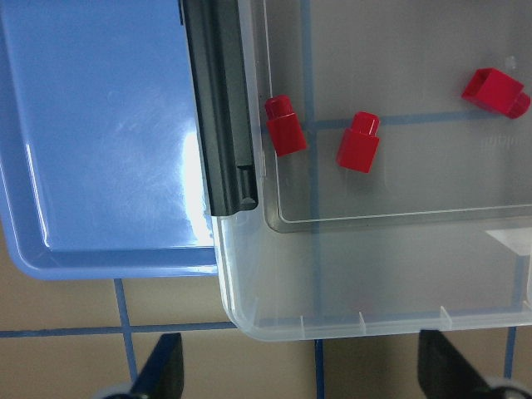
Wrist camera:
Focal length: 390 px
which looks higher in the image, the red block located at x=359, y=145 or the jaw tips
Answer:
The red block located at x=359, y=145.
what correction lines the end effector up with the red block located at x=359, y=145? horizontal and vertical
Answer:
7.5 centimeters to the right, 8.7 centimeters up.
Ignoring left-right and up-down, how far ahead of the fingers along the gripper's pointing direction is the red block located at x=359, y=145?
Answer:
22.9 centimeters.
